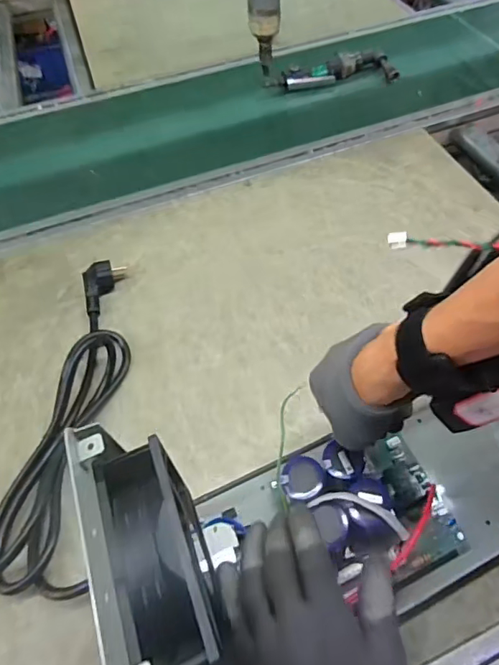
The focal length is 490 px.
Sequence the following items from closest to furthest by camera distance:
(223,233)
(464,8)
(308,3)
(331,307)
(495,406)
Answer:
(495,406), (331,307), (223,233), (464,8), (308,3)

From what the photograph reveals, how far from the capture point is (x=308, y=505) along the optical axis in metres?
0.386

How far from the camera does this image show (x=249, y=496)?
18.39 inches

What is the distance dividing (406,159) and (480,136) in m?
0.153

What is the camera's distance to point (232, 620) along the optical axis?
361mm

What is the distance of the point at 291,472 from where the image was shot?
405mm

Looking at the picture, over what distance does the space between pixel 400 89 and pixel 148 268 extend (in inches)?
22.03

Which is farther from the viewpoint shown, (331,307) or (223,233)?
(223,233)

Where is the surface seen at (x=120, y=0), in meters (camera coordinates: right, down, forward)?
(-0.319, -0.823, 1.151)

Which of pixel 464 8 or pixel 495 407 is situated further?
pixel 464 8

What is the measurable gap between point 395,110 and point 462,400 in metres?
0.695

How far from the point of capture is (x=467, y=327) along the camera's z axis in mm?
248

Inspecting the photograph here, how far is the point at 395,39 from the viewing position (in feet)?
2.979

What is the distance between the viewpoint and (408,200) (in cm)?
68.0

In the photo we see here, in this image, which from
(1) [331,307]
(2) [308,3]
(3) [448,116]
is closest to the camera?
(1) [331,307]

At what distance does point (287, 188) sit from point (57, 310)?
1.167 ft

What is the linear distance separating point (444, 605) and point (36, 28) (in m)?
2.616

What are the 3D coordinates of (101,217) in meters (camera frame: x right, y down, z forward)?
(-0.215, -0.171, 0.724)

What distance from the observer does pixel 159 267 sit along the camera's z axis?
0.659m

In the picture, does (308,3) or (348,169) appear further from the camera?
(308,3)

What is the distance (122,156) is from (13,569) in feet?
1.983

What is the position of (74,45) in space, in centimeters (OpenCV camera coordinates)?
(-40.2, -66.0, 108.9)

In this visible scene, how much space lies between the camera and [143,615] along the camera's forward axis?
261 mm
